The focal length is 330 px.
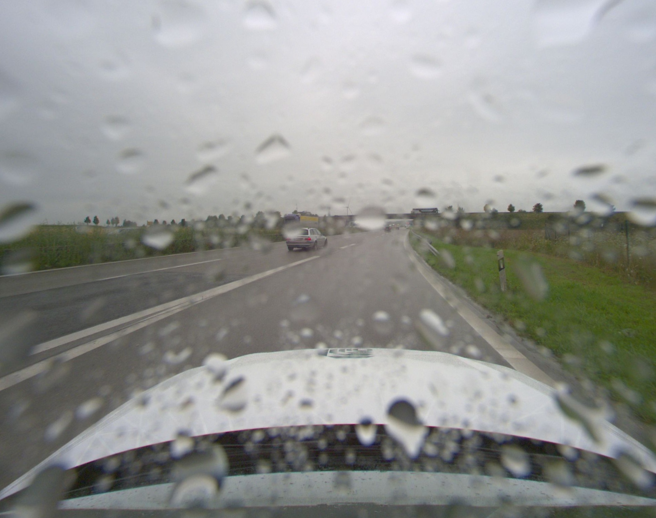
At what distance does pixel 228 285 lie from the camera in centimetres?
848

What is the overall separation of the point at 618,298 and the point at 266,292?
25.4 ft

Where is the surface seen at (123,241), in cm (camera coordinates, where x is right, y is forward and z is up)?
(-971, 1618, 86)

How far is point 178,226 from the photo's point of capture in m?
21.3

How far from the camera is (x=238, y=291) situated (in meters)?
7.67

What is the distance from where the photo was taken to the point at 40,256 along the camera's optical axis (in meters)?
12.1

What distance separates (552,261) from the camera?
47.2 feet

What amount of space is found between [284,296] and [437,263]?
25.2 feet

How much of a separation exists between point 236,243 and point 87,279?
16.0 m

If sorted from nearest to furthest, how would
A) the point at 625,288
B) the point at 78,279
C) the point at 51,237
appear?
1. the point at 625,288
2. the point at 78,279
3. the point at 51,237

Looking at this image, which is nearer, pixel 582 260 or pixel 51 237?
pixel 51 237

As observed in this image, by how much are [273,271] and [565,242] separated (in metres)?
14.8

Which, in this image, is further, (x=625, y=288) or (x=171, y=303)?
(x=625, y=288)

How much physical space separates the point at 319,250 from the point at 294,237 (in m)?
2.49

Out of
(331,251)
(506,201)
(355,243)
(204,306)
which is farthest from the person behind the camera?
(355,243)

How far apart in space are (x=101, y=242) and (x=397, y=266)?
1264 cm

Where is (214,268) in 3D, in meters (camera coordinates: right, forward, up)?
(-3.91, 11.66, -0.27)

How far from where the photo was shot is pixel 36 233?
12.8 meters

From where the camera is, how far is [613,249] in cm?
1138

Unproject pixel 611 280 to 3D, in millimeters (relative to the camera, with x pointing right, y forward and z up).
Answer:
(8474, 9695, -611)

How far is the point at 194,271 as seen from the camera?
11.1 meters

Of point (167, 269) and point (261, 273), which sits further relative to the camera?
point (167, 269)

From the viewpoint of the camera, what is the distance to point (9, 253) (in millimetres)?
11254
